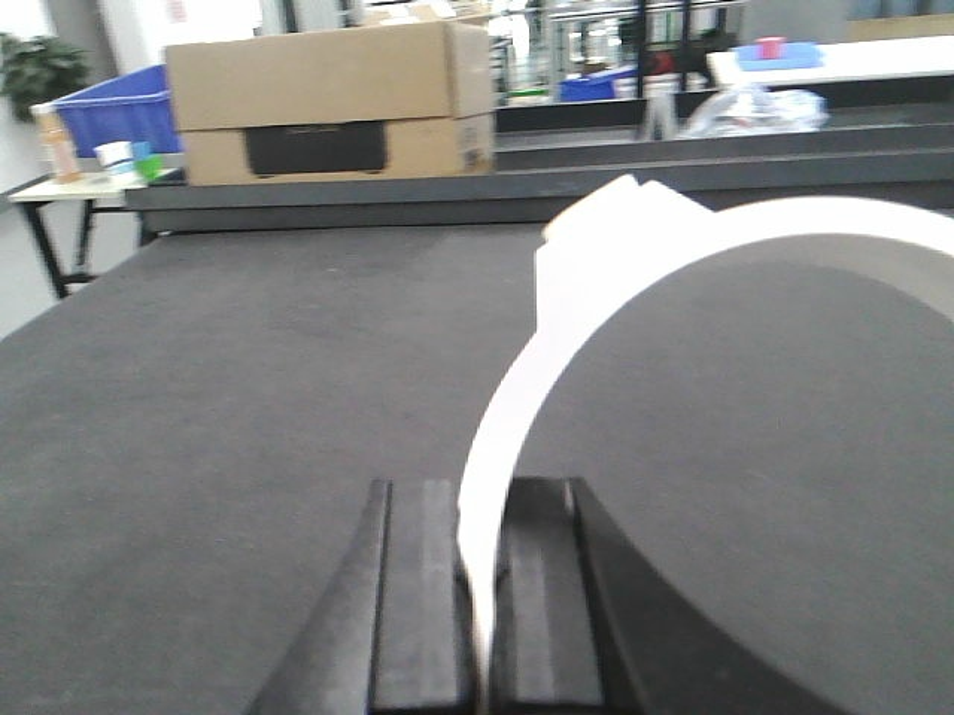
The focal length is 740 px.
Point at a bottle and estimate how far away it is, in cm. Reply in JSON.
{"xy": [54, 134], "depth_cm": 192.7}
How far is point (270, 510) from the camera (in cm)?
59.2
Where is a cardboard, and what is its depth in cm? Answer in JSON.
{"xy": [389, 100], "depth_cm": 112.0}
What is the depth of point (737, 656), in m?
0.074
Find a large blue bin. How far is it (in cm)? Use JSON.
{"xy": [127, 107], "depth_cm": 192.8}
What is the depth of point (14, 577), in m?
0.556
